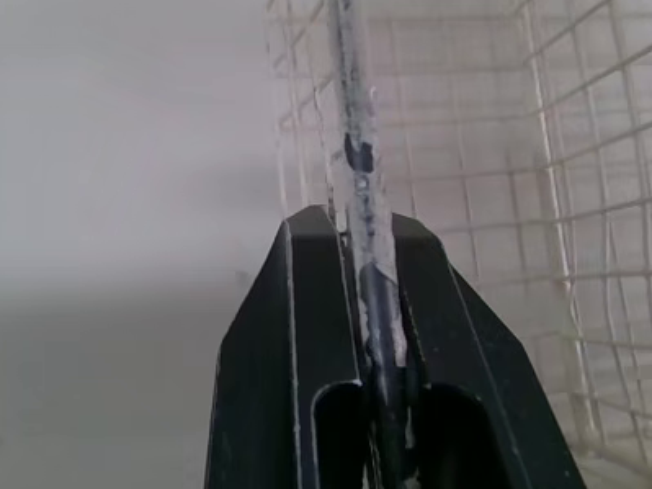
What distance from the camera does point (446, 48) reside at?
0.18 metres

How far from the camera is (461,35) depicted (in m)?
0.18

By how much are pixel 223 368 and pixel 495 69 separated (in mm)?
146

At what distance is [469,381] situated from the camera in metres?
0.06

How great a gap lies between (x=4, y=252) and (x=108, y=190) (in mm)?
30

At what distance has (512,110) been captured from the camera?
18.0 cm

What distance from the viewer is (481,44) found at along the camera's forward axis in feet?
0.61

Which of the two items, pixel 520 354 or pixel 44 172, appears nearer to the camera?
pixel 520 354

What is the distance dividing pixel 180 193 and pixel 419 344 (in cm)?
10.8

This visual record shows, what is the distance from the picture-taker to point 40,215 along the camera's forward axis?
15.5 cm

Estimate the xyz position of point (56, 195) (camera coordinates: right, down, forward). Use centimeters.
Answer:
(-6.8, -1.3, 15.6)

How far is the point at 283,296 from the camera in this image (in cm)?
7.2

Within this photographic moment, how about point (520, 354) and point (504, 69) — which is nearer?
point (520, 354)

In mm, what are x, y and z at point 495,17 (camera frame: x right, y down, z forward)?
(50, -67, 187)

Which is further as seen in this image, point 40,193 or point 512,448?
point 40,193

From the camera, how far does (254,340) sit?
0.07 metres

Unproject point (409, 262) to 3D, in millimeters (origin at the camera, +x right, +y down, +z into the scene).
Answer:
(10, 2, 76)

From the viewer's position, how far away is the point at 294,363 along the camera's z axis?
2.52 inches

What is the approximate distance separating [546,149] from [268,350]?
13.6 cm

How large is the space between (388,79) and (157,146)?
0.222ft
